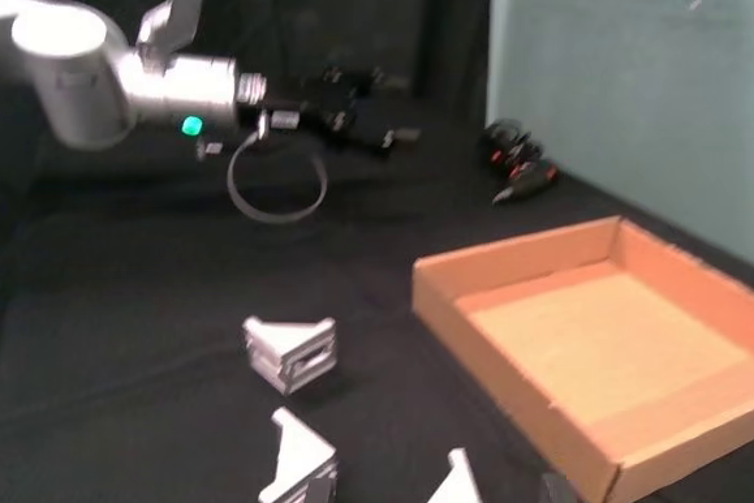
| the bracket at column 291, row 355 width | 5 cm |
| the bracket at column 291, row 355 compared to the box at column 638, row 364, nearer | the bracket |
